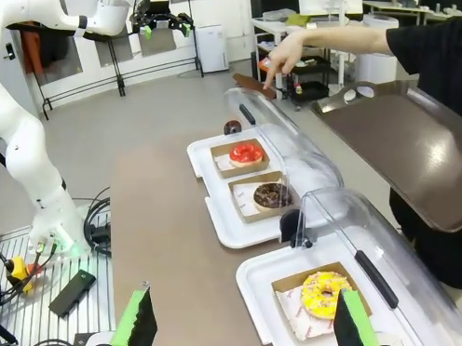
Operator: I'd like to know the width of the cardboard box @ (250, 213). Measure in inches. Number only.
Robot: 5.5
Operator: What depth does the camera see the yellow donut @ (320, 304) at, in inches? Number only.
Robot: 22.0
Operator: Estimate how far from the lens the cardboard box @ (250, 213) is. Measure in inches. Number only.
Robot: 30.4
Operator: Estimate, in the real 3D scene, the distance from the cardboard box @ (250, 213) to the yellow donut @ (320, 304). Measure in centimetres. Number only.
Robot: 28.9
